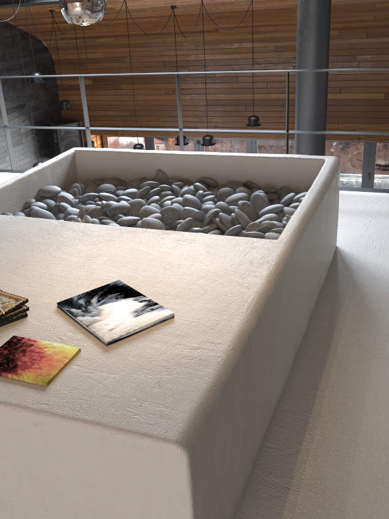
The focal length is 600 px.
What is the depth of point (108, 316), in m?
2.031
